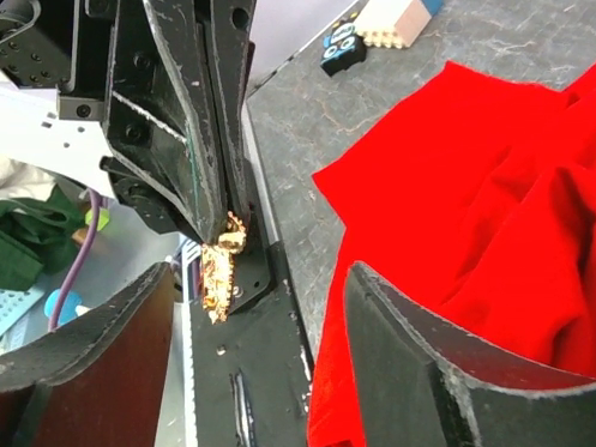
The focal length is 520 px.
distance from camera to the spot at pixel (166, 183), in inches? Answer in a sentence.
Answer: The spot at pixel (166, 183) sits 7.6 inches from the camera.
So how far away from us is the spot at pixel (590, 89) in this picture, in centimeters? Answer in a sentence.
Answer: The spot at pixel (590, 89) is at a depth of 35.0 centimeters.
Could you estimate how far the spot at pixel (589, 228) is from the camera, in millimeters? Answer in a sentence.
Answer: From the lens, the spot at pixel (589, 228) is about 185 millimeters away.
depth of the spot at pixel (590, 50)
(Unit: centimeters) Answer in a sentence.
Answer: The range from the camera to the spot at pixel (590, 50) is 37.1 centimeters.
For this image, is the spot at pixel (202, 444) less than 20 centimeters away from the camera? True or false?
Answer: False
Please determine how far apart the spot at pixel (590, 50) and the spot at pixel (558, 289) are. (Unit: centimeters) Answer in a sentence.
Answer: The spot at pixel (590, 50) and the spot at pixel (558, 289) are 27.0 centimeters apart.
